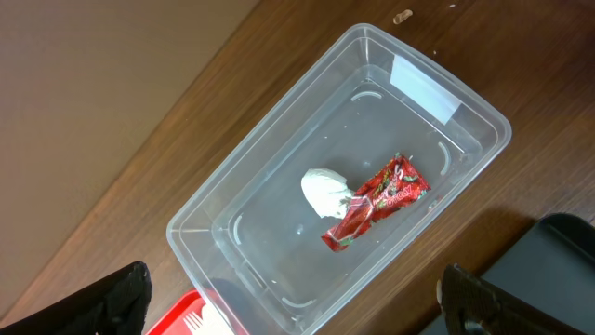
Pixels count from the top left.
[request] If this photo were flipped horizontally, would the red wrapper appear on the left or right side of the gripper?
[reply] left
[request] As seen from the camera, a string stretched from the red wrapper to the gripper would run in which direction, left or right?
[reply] left
